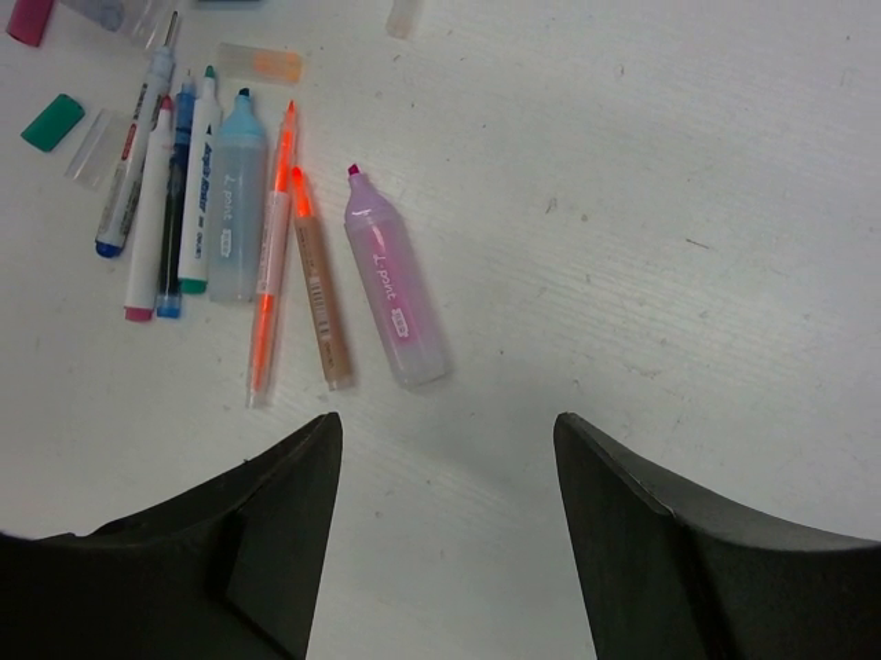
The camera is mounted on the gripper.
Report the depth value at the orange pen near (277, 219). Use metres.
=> Estimated at 0.251 m.
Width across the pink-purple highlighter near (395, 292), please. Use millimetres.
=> roughly 24 mm
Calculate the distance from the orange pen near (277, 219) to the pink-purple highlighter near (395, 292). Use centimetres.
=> Around 6.9 cm, point to point.
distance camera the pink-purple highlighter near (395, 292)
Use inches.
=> That's 9.3 in.
